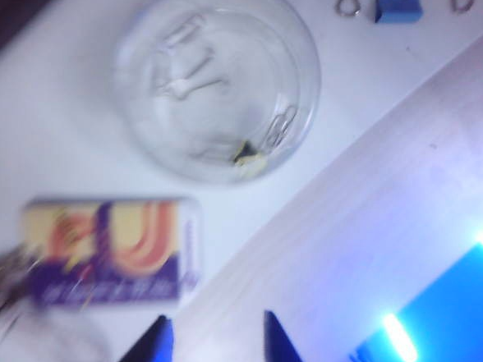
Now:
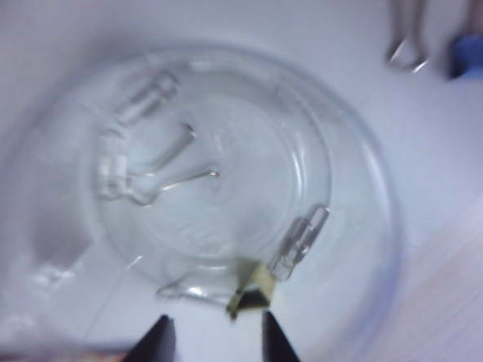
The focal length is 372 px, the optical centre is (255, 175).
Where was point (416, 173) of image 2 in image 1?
[355, 86]
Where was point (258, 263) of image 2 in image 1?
[251, 142]
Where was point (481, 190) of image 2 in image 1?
[400, 99]
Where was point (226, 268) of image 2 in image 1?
[230, 146]
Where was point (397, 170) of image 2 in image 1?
[343, 83]
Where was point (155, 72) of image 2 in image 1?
[190, 14]
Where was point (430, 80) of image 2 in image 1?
[362, 24]
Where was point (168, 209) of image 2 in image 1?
[195, 104]
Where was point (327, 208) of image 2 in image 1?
[297, 107]
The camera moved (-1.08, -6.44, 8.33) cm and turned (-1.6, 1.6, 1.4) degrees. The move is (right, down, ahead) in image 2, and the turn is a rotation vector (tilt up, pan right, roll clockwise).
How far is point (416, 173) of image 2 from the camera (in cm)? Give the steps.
Match in image 1: (355, 86)
Lens distortion: small
With the camera's turn undone = (355, 86) rotated by (1.6, -1.6, -1.4) degrees = (342, 73)
Disparity in y = 73 - 173 = -100 px
Pixels from centre = 73 - 175 = -102 px
Depth = (focal length · move down - pixels from centre · move ahead) / disparity = (372 · (-6.44) - (-102) · 8.33) / (-100) = (-2395.68 - (-849.66)) / (-100) = -1546.02 / (-100) = 15.5 cm
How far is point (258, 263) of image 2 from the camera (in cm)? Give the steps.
Match in image 1: (251, 142)
Lens distortion: small
With the camera's turn undone = (251, 142) rotated by (1.6, -1.6, -1.4) degrees = (240, 132)
Disparity in y = 132 - 263 = -131 px
Pixels from centre = 132 - 175 = -43 px
Depth = (focal length · move down - pixels from centre · move ahead) / disparity = (372 · (-6.44) - (-43) · 8.33) / (-131) = (-2395.68 - (-358.19)) / (-131) = -2037.49 / (-131) = 15.6 cm
